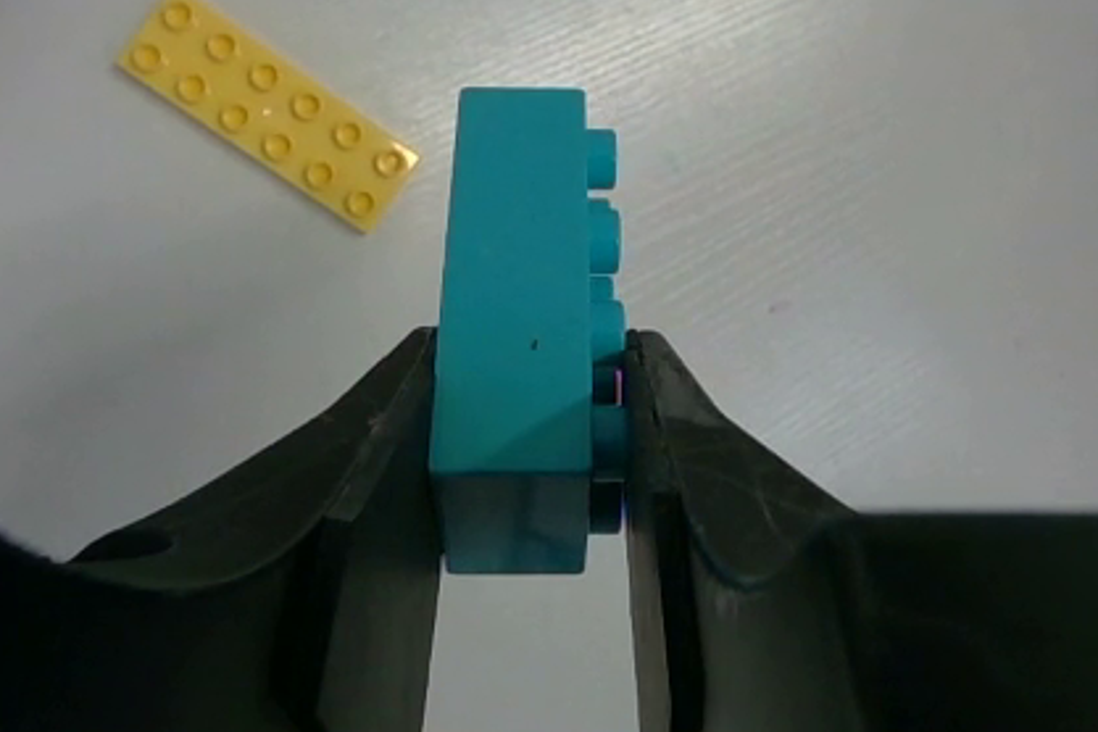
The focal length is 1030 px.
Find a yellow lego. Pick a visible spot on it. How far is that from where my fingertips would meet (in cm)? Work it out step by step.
Where the fingertips would meet: at (532, 351), depth ≈ 14.9 cm
Yellow lego: at (188, 53), depth ≈ 32.6 cm
Forward = object depth - fingertip depth = 32.6 - 14.9 = 17.7 cm
Right of the fingertips ≈ -11.6 cm
Down from the fingertips ≈ -7.5 cm
Distance = √(forward² + right² + down²) = √(17.7² + (-11.6)² + (-7.5)²) = 22.5 cm
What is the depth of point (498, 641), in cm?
36.4
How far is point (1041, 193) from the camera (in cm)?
41.2
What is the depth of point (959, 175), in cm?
40.3
